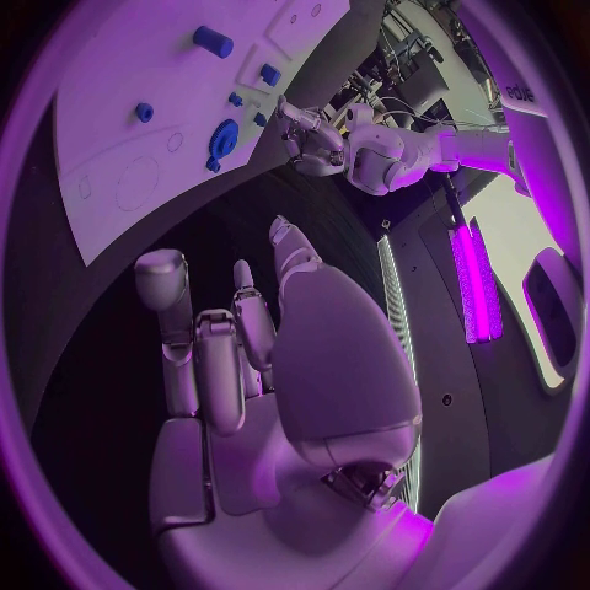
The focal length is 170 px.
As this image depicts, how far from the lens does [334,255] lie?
1.394m

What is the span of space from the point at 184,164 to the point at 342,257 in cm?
143.1

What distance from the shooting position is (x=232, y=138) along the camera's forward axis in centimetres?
22.0

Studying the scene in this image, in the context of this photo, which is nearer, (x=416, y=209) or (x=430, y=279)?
(x=430, y=279)

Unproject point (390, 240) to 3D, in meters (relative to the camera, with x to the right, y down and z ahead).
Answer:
(1.542, -0.676, 2.241)

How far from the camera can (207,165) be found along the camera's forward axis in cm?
23.8

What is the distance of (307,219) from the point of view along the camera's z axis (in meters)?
1.324

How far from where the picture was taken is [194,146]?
0.598 ft

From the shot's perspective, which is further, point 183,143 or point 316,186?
point 316,186

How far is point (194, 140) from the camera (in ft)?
0.570

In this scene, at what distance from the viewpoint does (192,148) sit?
180 millimetres

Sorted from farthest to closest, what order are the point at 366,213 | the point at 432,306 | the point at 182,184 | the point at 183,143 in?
1. the point at 366,213
2. the point at 432,306
3. the point at 182,184
4. the point at 183,143

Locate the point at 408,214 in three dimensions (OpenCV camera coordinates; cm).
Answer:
(183.5, -100.0, 207.6)

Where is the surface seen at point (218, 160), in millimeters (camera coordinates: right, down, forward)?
(-139, -208, 262)

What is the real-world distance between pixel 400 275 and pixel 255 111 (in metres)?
2.066

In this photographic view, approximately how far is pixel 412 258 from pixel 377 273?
471 millimetres

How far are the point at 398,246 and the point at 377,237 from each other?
377mm

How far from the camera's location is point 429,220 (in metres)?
1.682

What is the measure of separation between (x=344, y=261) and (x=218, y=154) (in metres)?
1.389

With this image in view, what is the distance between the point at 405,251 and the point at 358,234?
67.8cm

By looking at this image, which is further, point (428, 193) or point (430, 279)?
point (428, 193)

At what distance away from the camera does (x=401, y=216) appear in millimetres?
2120

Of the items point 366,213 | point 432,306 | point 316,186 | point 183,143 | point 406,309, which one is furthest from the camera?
point 366,213
